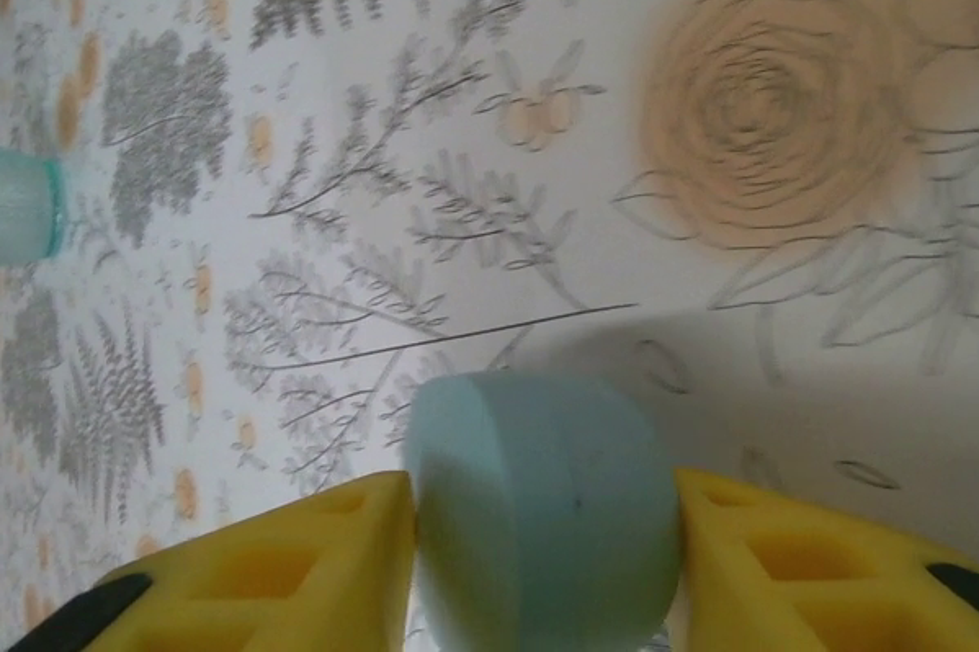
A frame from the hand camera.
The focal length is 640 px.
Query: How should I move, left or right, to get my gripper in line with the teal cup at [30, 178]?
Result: left
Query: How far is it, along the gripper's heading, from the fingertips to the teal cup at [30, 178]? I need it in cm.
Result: 23.9
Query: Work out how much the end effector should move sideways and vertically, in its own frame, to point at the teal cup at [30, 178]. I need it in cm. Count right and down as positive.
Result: -25.2, 2.7
